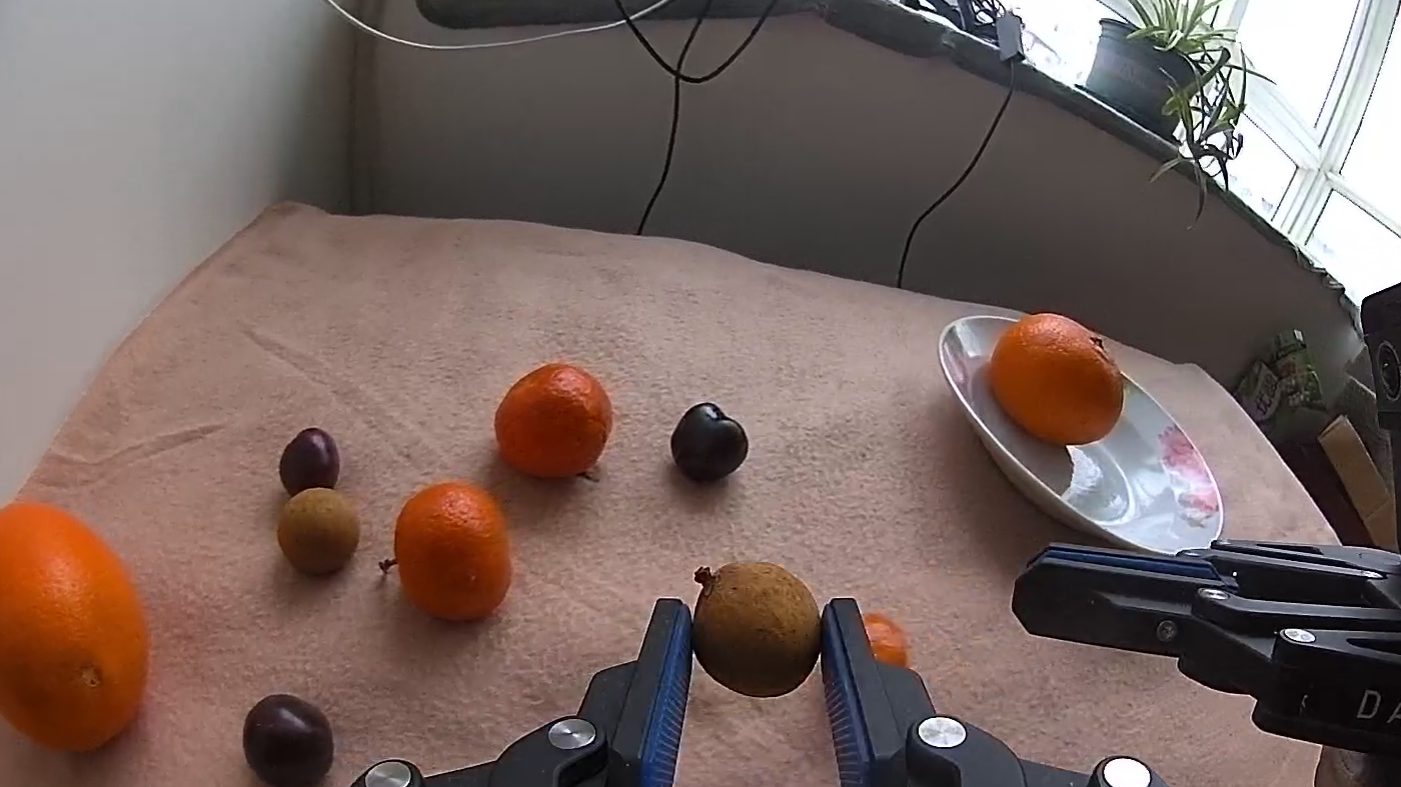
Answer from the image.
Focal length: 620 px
What's the grasp width for the small dark fruit at pixel 710,441? Report lengths in centimetres.

approximately 2.6 cm

Which one is deeper in the image, the dark cherry at pixel 309,464 or the small dark fruit at pixel 710,441?

the small dark fruit

Not the pixel distance, the real one: how far is the small dark fruit at pixel 710,441 from the dark cherry at pixel 309,464? Report lengths in centimetres.

approximately 13.6 cm

